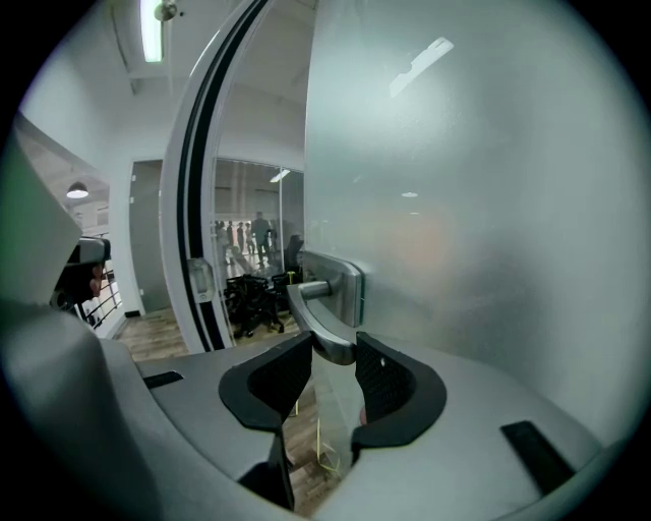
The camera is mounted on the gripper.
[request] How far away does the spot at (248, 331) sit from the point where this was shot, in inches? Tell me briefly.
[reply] Along the camera's viewing axis, the spot at (248, 331) is 45.0 in out.
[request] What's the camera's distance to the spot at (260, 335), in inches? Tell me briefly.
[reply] The distance between the lens and the spot at (260, 335) is 45.2 in.
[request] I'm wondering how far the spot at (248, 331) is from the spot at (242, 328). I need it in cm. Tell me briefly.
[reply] distance from the spot at (242, 328) to the spot at (248, 331) is roughly 7.2 cm
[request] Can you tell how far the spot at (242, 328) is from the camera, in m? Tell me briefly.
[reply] From where the picture was taken, the spot at (242, 328) is about 1.162 m away.
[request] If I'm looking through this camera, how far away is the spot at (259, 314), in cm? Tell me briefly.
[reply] From where the picture was taken, the spot at (259, 314) is about 130.9 cm away.
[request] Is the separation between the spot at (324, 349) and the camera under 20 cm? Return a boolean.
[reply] True
